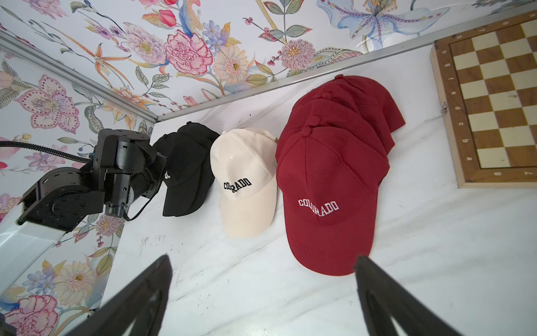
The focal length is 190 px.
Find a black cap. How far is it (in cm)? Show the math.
Location: (189, 177)
Edge pixels: (183, 125), (195, 210)
Apparent span = √((195 - 183)² + (210 - 125)²) = 86 px
Real span ≈ 24.3 cm
Depth = focal length · real span / apparent span = 190 · 24.3 / 86 = 53.7 cm
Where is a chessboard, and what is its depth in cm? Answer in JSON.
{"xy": [483, 60], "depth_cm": 28.6}
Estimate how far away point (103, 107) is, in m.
0.739
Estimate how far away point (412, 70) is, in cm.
36.3
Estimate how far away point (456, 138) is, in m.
0.277
